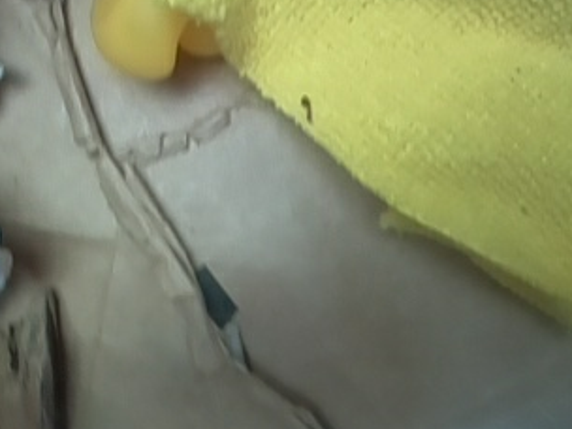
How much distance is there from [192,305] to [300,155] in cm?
4.3

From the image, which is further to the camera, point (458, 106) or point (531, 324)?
point (531, 324)

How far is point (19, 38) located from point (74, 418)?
0.09 m

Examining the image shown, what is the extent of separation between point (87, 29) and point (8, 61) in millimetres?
20

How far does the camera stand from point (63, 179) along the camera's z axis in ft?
0.48

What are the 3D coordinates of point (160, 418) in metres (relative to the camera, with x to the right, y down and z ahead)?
(-0.031, 0.051, 0.150)

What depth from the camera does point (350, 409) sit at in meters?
0.15

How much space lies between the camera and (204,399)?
0.489 ft

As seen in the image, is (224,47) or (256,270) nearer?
(224,47)

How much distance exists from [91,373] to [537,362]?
108 millimetres

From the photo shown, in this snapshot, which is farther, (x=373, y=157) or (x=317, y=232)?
(x=317, y=232)

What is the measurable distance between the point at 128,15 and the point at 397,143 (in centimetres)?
5.6

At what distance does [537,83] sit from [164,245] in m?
0.08

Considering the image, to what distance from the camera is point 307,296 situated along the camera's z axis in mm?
149

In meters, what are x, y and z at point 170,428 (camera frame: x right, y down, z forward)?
(-0.028, 0.053, 0.150)

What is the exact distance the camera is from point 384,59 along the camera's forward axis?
0.414 ft

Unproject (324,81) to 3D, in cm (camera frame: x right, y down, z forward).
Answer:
(0.8, -2.6, 12.8)

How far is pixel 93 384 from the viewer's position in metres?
0.15

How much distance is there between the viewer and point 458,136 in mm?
123

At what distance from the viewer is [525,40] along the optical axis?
0.420 ft

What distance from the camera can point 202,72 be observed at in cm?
14.4
